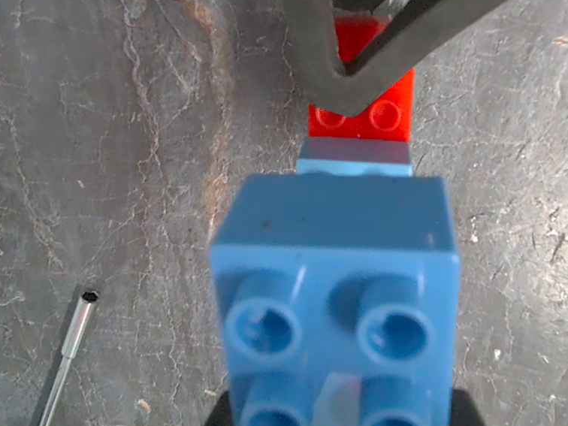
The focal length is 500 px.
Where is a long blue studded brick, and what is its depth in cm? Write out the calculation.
Position in the image: (334, 252)
Edges: (231, 380), (450, 391)
Apparent size = √((450 − 231)² + (391 − 380)²) = 219 px
Real size ≈ 2.9 cm
Distance = focal length × real size ÷ apparent size = 500 × 2.9 ÷ 219 = 6.6 cm
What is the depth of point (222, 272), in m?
0.066
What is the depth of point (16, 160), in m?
0.237
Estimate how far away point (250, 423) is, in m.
0.067
